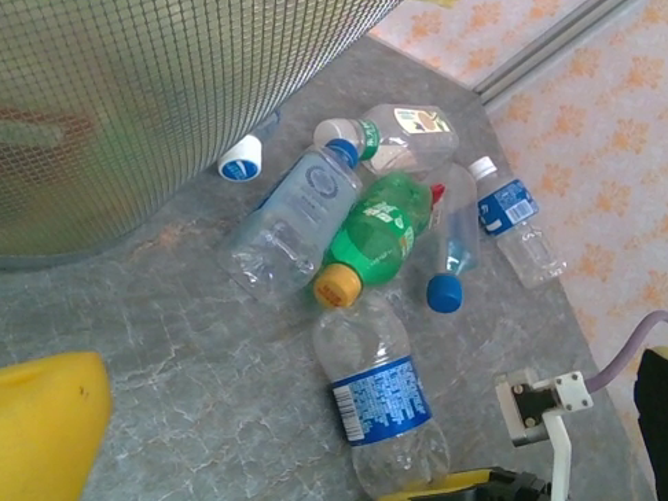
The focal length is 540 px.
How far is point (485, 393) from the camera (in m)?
0.49
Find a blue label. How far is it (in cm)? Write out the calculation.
Location: (382, 402)
Edge pixels: (341, 417), (421, 388)
Apparent size = sqrt((421 - 341)^2 + (417 - 388)^2) = 85 px
Actual size ≈ 5.6 cm
Distance = focal length * actual size / apparent size = 540 * 5.6 / 85 = 35.6 cm
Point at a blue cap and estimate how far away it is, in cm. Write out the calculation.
Location: (443, 290)
Edge pixels: (444, 273), (444, 312)
Apparent size = 312 - 273 = 39 px
Actual size ≈ 3.3 cm
Distance = focal length * actual size / apparent size = 540 * 3.3 / 39 = 45.7 cm
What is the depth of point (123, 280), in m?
0.31
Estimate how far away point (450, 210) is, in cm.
51.9
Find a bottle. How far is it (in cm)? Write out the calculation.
Location: (360, 341)
Edge pixels: (338, 408), (419, 381)
Apparent size = sqrt((419 - 338)^2 + (408 - 381)^2) = 85 px
Actual size ≈ 5.6 cm
Distance = focal length * actual size / apparent size = 540 * 5.6 / 85 = 35.6 cm
